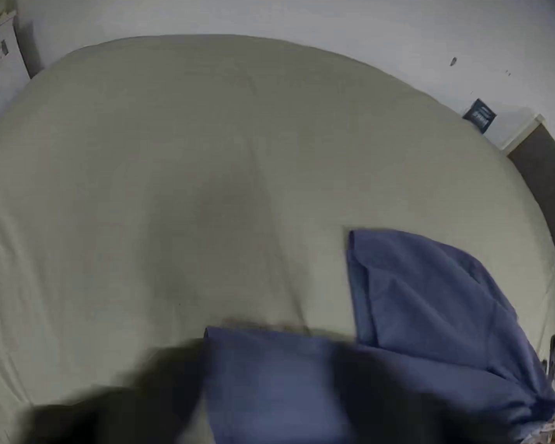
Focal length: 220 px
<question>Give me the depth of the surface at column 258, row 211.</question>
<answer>19.2 cm</answer>
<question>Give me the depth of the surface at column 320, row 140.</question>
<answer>26.2 cm</answer>
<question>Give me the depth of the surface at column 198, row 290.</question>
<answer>14.9 cm</answer>
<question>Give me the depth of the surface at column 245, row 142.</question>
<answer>23.3 cm</answer>
